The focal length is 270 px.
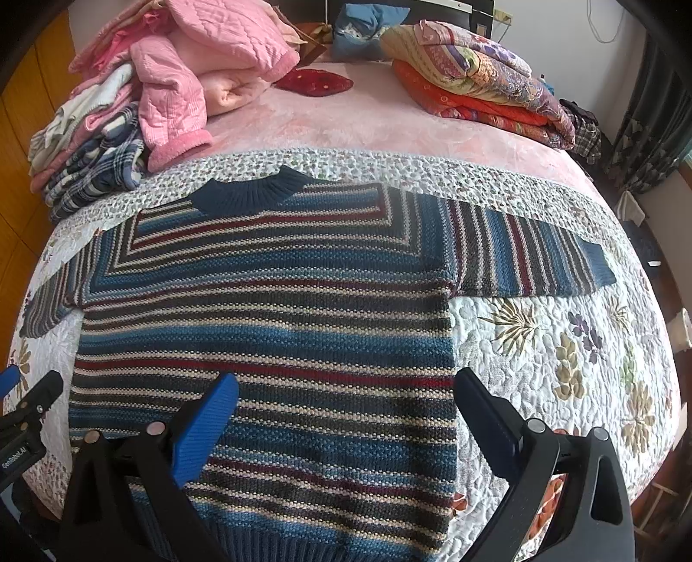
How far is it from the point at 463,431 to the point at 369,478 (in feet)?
0.34

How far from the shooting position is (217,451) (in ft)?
0.63

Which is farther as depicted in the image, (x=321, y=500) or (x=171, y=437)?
(x=321, y=500)

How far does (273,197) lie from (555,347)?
0.44 m

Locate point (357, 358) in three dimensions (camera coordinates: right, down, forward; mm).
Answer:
(12, 75, 252)

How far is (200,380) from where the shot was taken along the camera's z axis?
0.23m

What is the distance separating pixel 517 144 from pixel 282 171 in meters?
0.61

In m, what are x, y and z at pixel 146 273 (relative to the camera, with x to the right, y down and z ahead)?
(-0.289, -0.015, 0.305)

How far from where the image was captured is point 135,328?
25.4 cm

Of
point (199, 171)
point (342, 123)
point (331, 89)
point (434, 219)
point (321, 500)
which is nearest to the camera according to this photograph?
point (321, 500)

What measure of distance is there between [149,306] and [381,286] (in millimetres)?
293

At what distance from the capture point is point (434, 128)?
0.54 meters

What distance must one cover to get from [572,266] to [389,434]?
15.19 inches

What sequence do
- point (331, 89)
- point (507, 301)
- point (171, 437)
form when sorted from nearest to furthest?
point (171, 437) < point (507, 301) < point (331, 89)

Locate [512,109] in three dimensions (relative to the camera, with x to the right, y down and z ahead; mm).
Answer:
(473, -498, 531)

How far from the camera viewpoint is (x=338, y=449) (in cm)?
20.3

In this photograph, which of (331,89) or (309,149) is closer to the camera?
(309,149)

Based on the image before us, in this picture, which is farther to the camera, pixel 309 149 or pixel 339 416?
pixel 309 149

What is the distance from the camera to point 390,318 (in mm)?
271

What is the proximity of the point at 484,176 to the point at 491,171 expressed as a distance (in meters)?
0.03

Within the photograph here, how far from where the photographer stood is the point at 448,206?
1.202ft

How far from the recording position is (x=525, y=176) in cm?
44.8

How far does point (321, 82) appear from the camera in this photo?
639 mm
